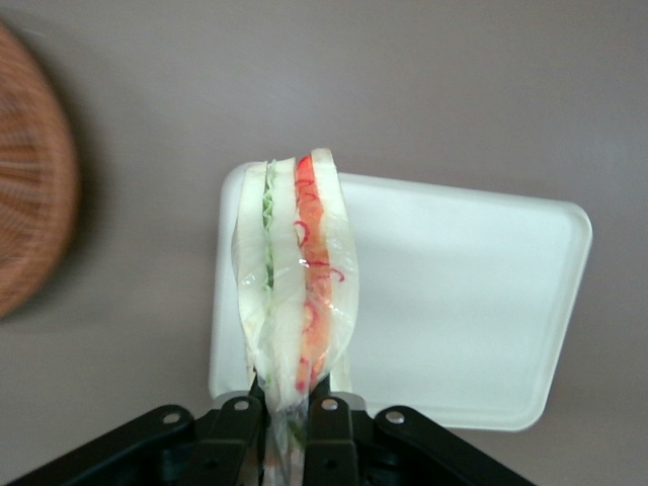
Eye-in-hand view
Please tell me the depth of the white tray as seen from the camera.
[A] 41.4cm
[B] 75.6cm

A

